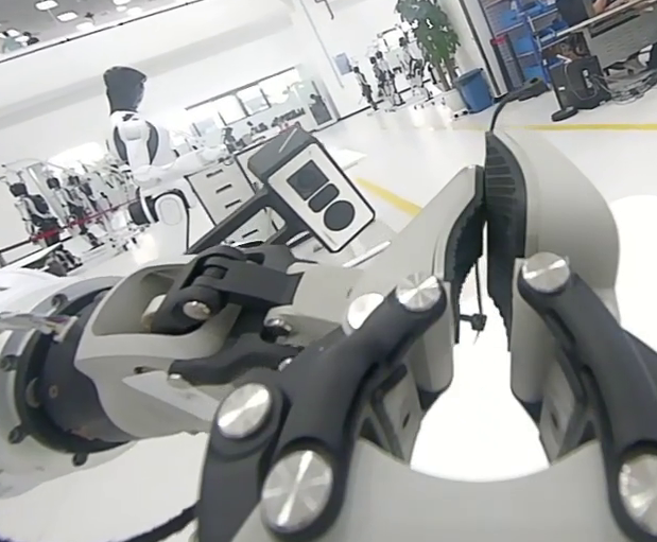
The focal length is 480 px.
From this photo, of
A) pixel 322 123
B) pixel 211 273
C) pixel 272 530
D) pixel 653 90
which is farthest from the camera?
pixel 322 123

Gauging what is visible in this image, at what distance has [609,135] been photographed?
9.148 feet

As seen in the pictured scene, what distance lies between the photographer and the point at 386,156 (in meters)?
5.09

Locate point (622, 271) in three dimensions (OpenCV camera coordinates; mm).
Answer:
(345, 9, 510)

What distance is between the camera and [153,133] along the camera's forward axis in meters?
2.71

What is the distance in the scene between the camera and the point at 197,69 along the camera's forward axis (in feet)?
23.70

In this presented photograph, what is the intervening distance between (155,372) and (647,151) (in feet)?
9.49

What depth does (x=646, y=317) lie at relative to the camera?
43.2cm

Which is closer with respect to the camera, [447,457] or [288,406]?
[288,406]

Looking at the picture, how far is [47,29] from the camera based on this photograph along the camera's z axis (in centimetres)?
723.6

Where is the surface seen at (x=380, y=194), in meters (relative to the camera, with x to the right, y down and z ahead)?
(0.427, -0.631, 3.962)

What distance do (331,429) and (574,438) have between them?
0.122 ft

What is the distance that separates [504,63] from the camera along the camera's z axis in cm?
441.3

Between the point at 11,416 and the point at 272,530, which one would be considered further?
the point at 11,416

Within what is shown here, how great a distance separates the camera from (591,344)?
70 mm

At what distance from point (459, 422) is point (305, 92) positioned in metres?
7.26

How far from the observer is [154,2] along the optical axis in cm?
718.8

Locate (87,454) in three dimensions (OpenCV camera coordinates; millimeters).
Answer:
(-84, 64, 242)

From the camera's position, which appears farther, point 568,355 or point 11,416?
point 11,416

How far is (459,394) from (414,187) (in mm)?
3354

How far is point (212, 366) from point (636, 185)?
8.176ft

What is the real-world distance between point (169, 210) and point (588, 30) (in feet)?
11.23

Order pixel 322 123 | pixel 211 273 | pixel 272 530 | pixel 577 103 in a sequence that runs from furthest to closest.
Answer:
1. pixel 322 123
2. pixel 577 103
3. pixel 211 273
4. pixel 272 530
